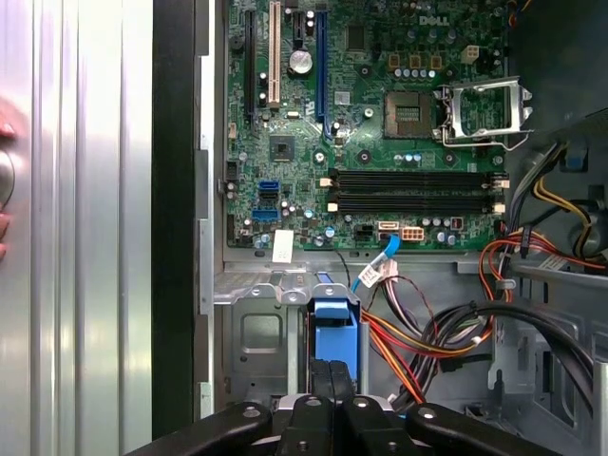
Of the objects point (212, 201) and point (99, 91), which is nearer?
point (212, 201)

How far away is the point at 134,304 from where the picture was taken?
343 mm

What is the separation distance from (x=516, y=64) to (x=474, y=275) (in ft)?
0.62

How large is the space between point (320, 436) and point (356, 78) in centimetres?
30.4

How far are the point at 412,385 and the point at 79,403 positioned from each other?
299mm

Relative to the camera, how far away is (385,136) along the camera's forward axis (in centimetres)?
32.7

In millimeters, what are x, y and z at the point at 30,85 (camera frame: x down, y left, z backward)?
(-133, 248, -337)

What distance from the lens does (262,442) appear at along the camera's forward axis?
9.9 centimetres

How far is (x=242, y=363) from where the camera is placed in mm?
340

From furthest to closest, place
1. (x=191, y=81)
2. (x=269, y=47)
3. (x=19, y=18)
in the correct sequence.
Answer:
(x=19, y=18), (x=269, y=47), (x=191, y=81)

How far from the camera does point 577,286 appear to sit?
0.24 meters

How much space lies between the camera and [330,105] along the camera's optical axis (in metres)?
0.33

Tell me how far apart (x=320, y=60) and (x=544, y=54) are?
177 millimetres

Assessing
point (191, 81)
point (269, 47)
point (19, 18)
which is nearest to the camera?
point (191, 81)

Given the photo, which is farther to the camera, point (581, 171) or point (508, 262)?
point (581, 171)

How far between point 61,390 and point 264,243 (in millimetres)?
234

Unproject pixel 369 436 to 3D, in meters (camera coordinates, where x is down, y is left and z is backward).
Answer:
(0.049, -0.016, -0.090)

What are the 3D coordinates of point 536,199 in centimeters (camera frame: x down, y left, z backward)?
(-3.1, -21.2, -34.1)

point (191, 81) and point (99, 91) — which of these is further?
point (99, 91)

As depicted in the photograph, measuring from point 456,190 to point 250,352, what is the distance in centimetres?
23.4

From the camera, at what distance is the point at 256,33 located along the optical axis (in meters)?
0.32

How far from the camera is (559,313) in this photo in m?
0.26

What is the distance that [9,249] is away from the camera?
33.8cm
